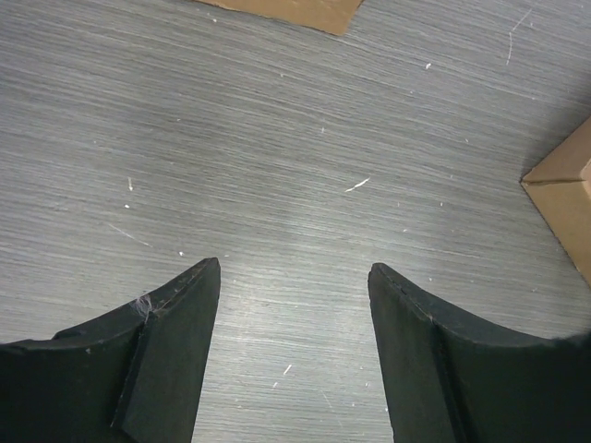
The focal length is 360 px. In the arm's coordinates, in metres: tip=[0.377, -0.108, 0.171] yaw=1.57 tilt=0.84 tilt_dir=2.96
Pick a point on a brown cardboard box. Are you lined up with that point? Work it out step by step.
Brown cardboard box: at (557, 185)
Spot straight below the gripper: (255, 231)
Offset right in the image ≈ 0.255 m
Offset up in the image ≈ 0.041 m
Image right, in the arm's axes = (cos(yaw), sin(yaw)) = (cos(1.57), sin(1.57)) = (0.001, 1.000)
Image up, in the arm's axes = (-sin(yaw), cos(yaw)) = (-1.000, 0.001)
Move = offset right × image right + offset up × image up = 0.255 × (0.001, 1.000) + 0.041 × (-1.000, 0.001) = (-0.041, 0.255) m
Target = tip + move = (0.377, -0.108) + (-0.041, 0.255) = (0.336, 0.147) m
Distance to move = √((-0.041)² + 0.255²) = 0.258 m
Lined up (within 0.02 m)? 0.258 ≥ 0.02, so no
